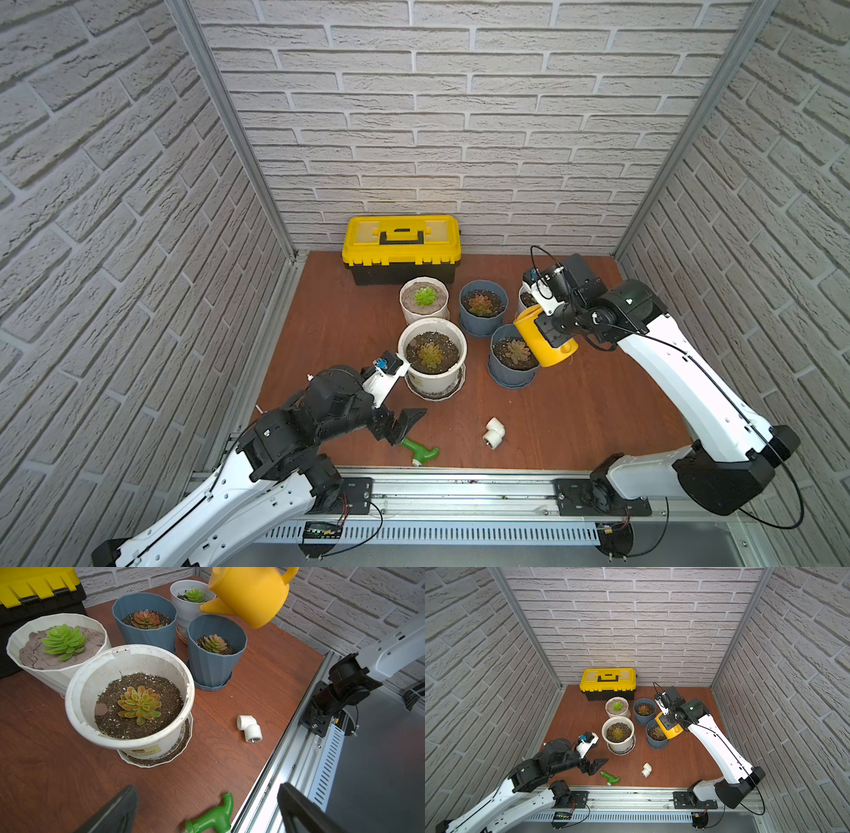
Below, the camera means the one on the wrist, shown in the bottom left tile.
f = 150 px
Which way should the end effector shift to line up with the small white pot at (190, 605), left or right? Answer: Left!
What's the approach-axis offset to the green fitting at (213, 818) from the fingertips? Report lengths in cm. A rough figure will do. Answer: Around 8 cm forward.
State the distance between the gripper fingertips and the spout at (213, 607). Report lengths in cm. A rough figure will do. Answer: Estimated at 32 cm.
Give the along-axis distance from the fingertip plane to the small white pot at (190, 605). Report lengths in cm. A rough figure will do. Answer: 41 cm in the pointing direction.
